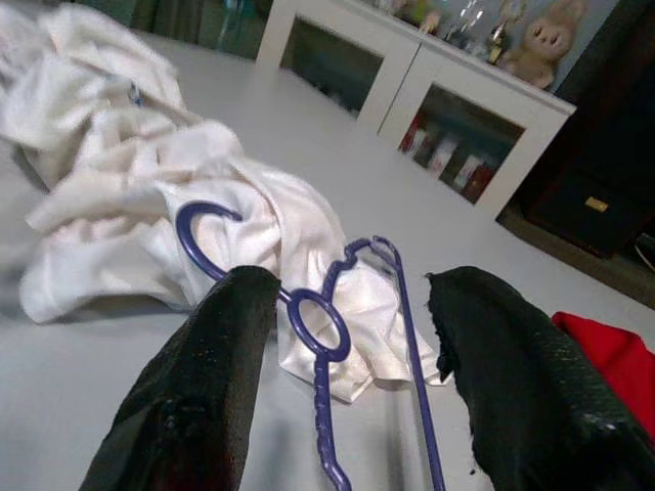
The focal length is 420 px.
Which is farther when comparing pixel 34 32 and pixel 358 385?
pixel 34 32

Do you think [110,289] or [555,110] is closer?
[110,289]

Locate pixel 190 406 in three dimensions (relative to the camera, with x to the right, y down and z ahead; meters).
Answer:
(-0.019, 0.024, 0.059)

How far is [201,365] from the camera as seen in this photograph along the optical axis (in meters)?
0.065

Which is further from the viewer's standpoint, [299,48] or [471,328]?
[299,48]

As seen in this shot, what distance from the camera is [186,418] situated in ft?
0.191

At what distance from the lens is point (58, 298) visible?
200 millimetres

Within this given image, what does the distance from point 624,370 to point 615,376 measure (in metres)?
0.013

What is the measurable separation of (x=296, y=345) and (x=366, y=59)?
1006mm

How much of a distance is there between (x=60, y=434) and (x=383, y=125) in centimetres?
105.2

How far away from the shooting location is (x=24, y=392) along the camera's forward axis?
17.5 cm

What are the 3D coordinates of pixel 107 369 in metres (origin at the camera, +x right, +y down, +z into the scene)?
(-0.105, 0.063, 0.198)

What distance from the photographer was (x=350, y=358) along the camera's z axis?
0.817 ft

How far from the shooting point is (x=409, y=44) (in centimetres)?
101.2

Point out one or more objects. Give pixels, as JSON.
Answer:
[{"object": "hanger", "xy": [338, 338]}]

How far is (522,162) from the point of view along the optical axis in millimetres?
1048

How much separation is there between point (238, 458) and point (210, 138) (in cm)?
27.8

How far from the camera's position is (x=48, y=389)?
0.589 ft
